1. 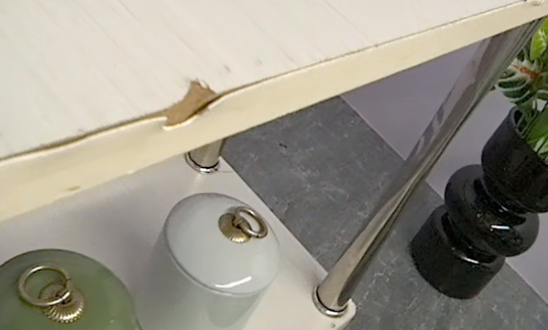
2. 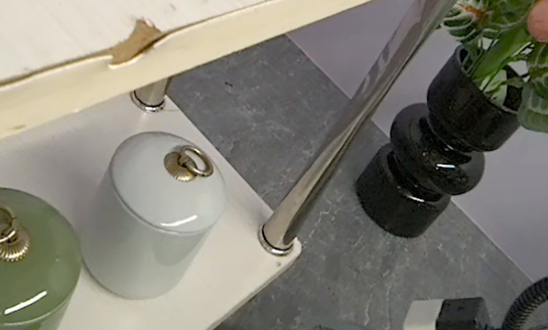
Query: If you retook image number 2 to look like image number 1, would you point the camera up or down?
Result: up
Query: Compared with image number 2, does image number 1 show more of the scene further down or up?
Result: up
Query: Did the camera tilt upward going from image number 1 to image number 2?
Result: no
